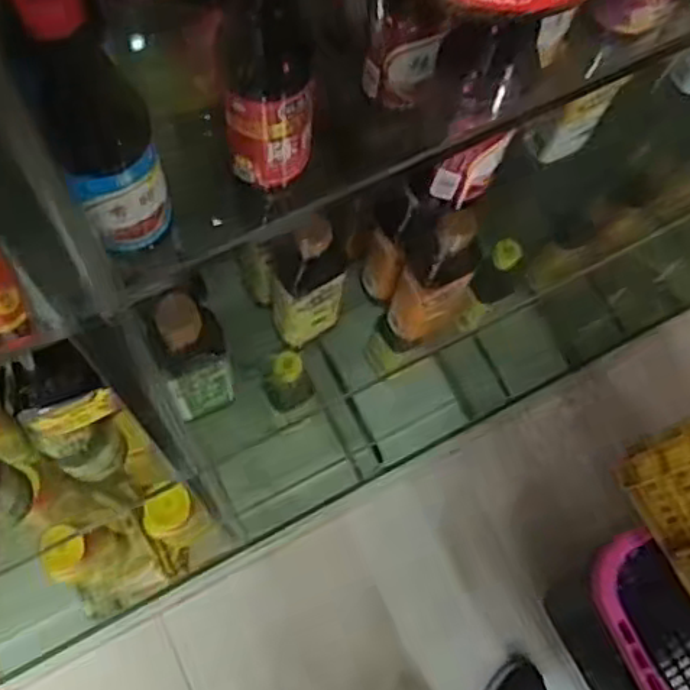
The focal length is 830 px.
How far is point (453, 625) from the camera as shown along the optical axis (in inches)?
58.75

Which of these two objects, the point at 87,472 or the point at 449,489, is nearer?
the point at 87,472

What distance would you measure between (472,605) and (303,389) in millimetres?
689

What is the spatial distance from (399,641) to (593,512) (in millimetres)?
415

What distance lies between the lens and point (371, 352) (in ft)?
3.849

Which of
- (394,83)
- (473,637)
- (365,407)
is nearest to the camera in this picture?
(394,83)

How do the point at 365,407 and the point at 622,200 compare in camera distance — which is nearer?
the point at 622,200

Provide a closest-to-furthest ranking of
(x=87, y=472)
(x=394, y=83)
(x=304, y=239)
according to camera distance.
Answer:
(x=394, y=83), (x=304, y=239), (x=87, y=472)

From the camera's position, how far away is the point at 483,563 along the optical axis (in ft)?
4.953

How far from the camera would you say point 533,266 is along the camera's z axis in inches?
46.32

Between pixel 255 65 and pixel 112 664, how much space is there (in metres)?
1.200

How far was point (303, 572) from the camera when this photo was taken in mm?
1486

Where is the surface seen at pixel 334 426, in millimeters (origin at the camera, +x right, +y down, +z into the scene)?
(-18, 126, 1336)

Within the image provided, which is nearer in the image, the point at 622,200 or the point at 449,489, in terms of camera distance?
the point at 622,200

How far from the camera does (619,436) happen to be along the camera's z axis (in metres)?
1.544

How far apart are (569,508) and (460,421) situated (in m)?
0.318

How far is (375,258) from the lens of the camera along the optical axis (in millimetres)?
805

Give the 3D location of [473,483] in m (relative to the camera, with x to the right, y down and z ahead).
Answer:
(0.227, 0.244, 1.511)

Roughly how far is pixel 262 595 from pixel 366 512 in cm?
22.9

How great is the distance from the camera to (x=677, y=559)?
41.77 inches

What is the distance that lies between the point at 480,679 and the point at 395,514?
311mm

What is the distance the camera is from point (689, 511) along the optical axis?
97.4 centimetres

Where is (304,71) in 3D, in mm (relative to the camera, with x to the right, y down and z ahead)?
(-25, -165, 489)
